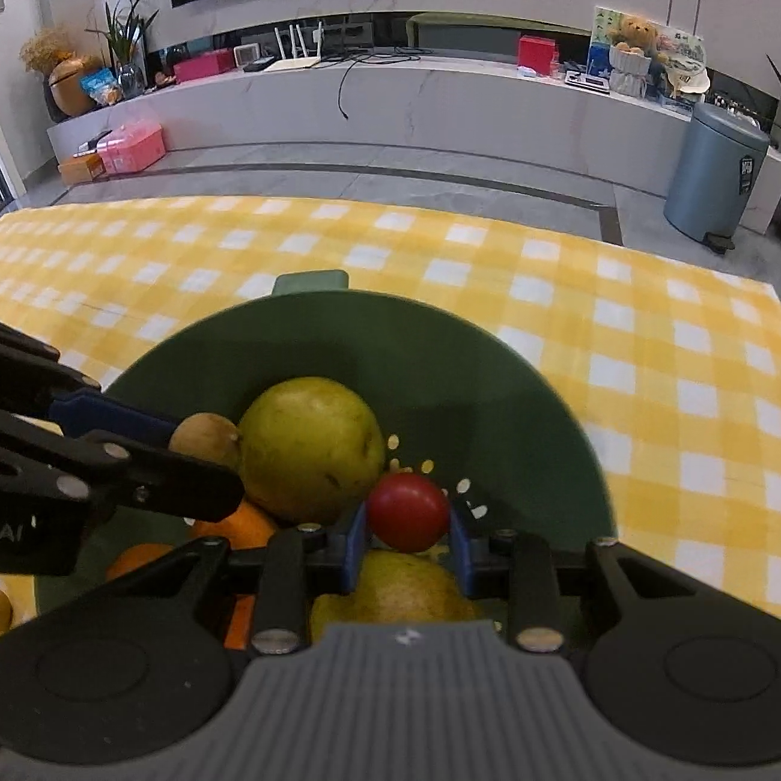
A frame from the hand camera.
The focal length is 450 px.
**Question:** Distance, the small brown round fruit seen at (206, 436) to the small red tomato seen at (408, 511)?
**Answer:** around 6.8 centimetres

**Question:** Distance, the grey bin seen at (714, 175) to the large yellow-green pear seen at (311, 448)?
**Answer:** around 131.2 centimetres

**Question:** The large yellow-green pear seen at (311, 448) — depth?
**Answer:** around 16.0 centimetres

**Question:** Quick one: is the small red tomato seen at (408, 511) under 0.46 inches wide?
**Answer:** no

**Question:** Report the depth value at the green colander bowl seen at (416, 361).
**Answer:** around 17.5 centimetres

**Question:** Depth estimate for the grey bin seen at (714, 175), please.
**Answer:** around 90.0 centimetres

